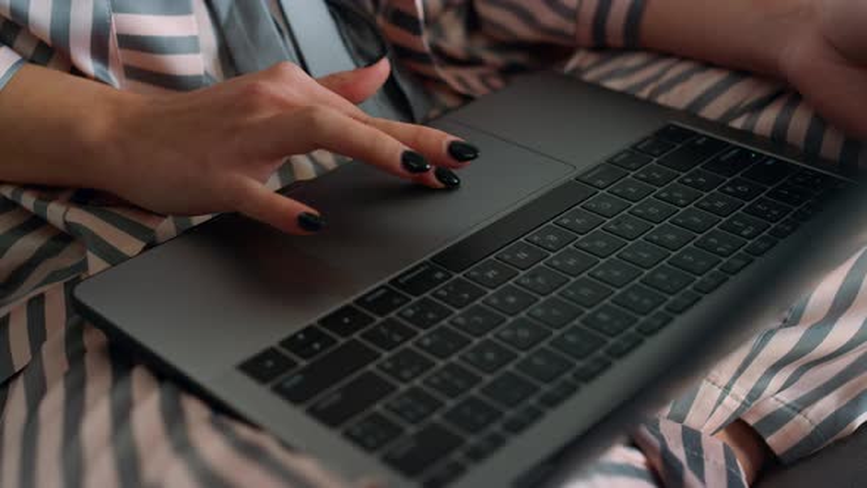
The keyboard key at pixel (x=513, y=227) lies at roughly 27.1 inches from the camera.
